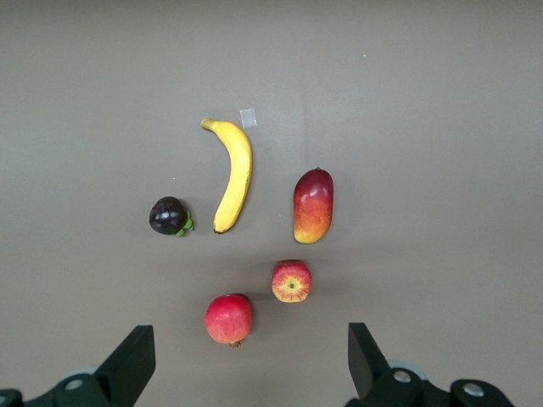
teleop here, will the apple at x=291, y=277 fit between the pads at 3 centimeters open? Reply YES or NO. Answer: NO
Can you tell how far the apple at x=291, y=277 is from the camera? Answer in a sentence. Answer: The apple at x=291, y=277 sits 51.2 centimeters from the camera.
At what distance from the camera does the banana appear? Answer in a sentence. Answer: The range from the camera to the banana is 52.5 centimeters.
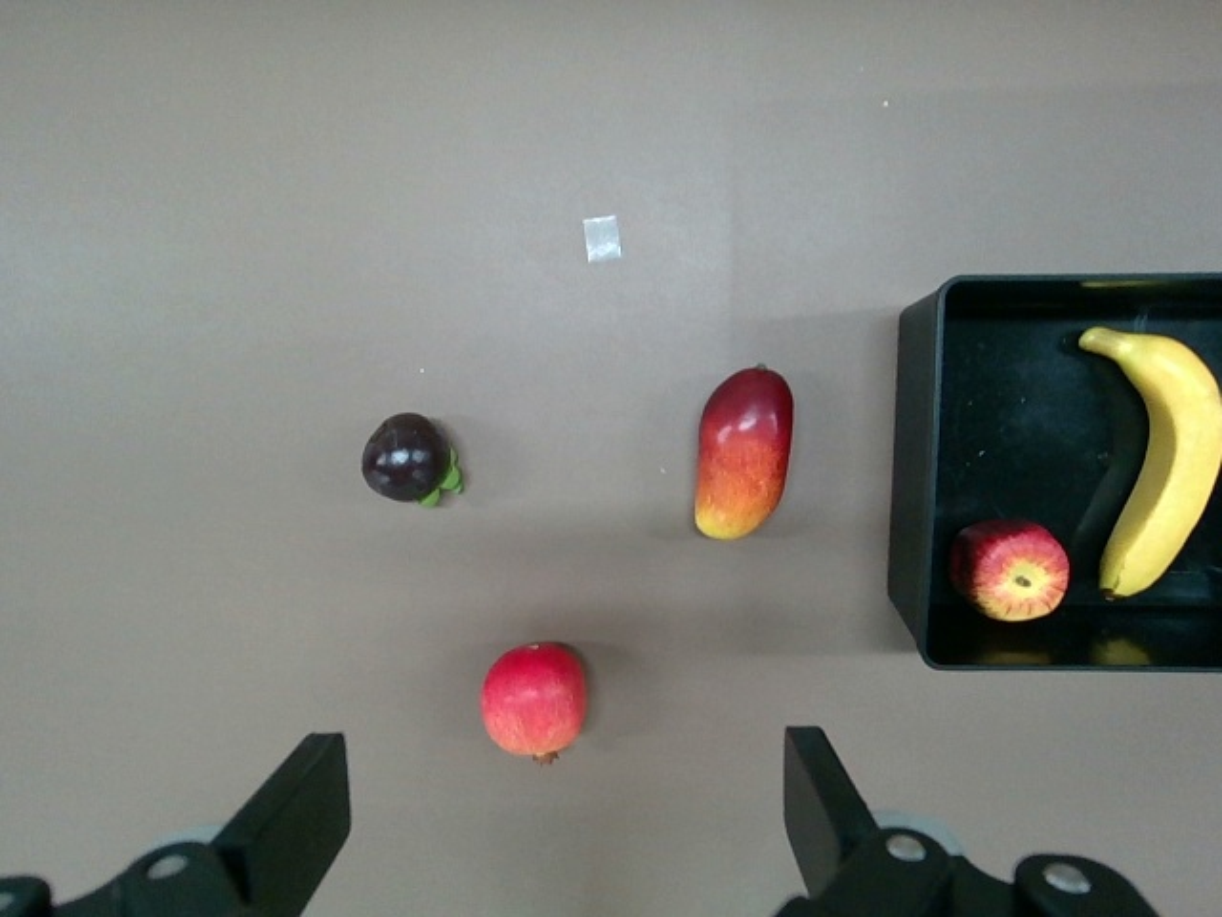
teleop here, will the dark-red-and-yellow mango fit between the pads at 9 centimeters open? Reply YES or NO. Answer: YES
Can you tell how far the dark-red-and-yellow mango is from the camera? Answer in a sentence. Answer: The dark-red-and-yellow mango sits 48.8 centimeters from the camera.
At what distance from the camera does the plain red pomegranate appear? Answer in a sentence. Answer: The range from the camera to the plain red pomegranate is 51.4 centimeters.
